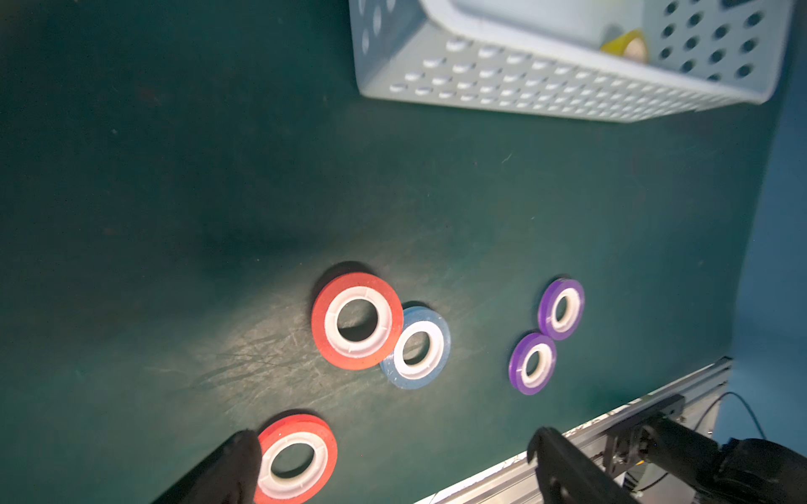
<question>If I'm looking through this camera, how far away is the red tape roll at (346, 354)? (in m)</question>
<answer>~0.165 m.</answer>
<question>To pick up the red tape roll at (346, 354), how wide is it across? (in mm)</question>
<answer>~55 mm.</answer>
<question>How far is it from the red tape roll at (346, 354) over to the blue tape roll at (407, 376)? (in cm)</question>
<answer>~5.2 cm.</answer>
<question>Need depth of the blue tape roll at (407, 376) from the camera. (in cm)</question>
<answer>~19.3 cm.</answer>
